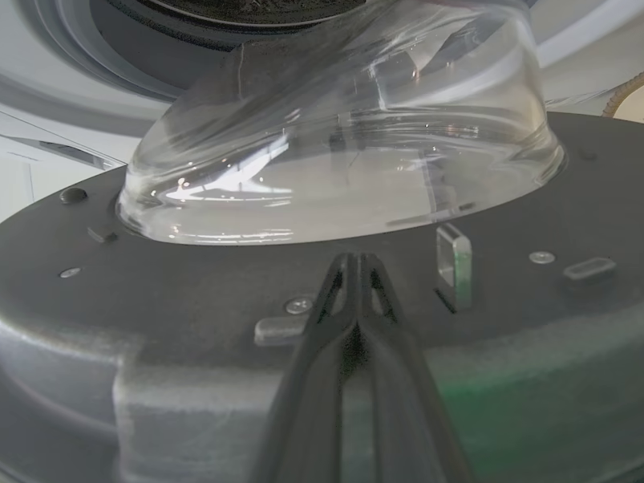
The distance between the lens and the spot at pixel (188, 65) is 313 mm.
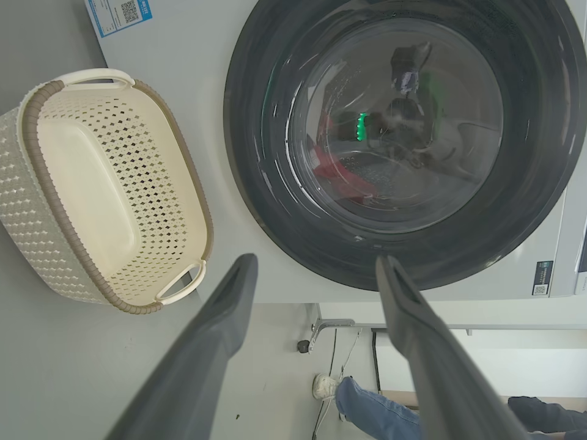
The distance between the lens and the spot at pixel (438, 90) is 388 mm.
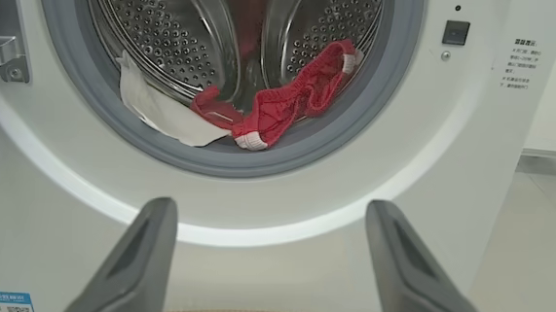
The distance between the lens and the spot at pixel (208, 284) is 501 mm.
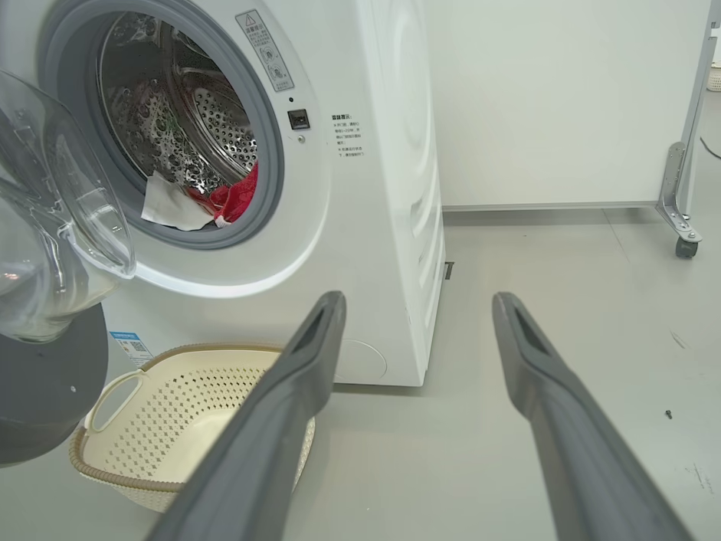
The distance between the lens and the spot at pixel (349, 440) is 547 mm.
